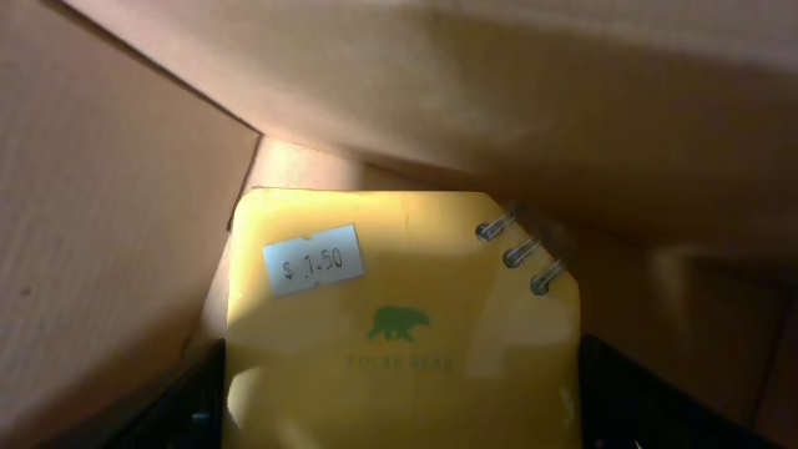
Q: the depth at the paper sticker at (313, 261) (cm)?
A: approximately 8.8 centimetres
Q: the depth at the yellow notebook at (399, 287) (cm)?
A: approximately 8.7 centimetres
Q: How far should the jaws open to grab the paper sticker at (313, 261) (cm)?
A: approximately 1.0 centimetres
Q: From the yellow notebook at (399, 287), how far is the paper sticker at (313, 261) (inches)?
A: approximately 0.8 inches
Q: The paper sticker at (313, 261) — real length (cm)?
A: approximately 2.0 centimetres
